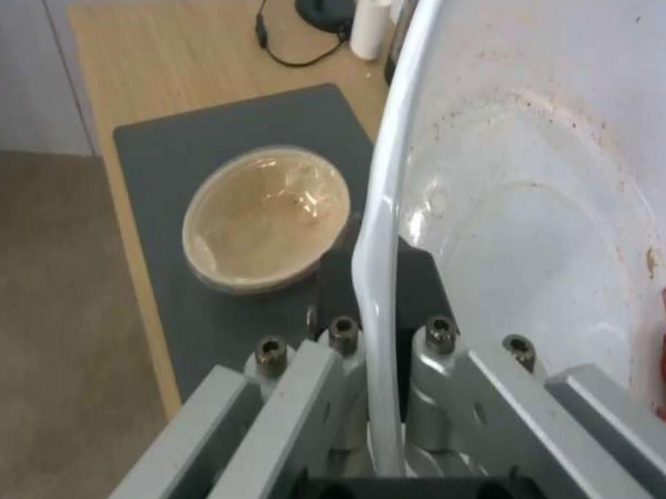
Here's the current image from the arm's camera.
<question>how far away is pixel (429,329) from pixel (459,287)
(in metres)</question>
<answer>0.083 metres</answer>
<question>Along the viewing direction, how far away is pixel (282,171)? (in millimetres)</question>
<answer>492 millimetres</answer>
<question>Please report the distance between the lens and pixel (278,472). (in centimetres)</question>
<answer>6.1 centimetres</answer>
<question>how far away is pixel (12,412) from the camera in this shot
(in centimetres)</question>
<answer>102.8 centimetres</answer>
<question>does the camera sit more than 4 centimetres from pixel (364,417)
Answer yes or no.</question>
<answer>yes</answer>
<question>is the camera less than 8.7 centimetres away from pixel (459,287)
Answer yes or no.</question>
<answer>no</answer>
